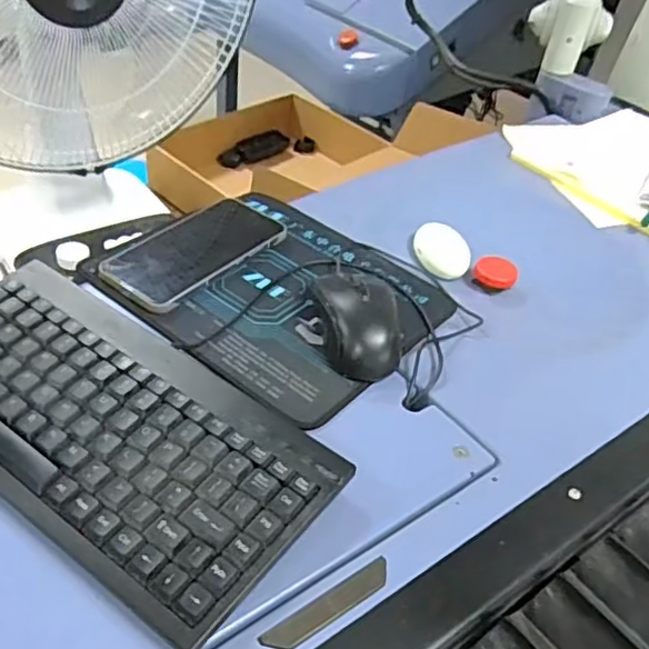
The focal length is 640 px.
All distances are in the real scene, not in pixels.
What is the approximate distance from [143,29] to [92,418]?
2.131ft

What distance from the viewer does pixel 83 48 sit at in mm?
888

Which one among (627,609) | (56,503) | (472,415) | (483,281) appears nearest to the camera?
(56,503)

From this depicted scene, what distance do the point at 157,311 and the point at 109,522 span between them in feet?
0.66

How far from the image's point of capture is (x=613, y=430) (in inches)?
18.49

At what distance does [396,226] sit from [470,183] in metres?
0.12

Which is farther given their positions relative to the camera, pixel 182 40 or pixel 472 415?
pixel 182 40

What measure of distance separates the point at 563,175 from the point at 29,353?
1.940 ft

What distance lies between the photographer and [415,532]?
0.37 m

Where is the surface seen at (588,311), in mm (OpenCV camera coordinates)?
(237, -6, 608)

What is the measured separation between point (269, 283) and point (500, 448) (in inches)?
8.91

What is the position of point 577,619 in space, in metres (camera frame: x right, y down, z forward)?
(0.146, 0.171, 0.357)

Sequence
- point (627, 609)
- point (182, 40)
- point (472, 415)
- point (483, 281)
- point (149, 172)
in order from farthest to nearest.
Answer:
point (149, 172)
point (182, 40)
point (483, 281)
point (472, 415)
point (627, 609)

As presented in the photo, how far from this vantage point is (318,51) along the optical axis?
151.9 centimetres

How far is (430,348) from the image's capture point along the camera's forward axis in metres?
0.50

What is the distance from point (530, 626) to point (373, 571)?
9.7 cm

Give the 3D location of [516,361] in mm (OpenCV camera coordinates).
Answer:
(151, 34, 524)

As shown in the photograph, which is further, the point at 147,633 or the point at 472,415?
the point at 472,415

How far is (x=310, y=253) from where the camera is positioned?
0.58 meters

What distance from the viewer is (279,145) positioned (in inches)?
53.88

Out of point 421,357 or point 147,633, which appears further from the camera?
point 421,357

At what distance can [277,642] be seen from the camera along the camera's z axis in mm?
308

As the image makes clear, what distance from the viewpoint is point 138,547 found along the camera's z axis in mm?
316
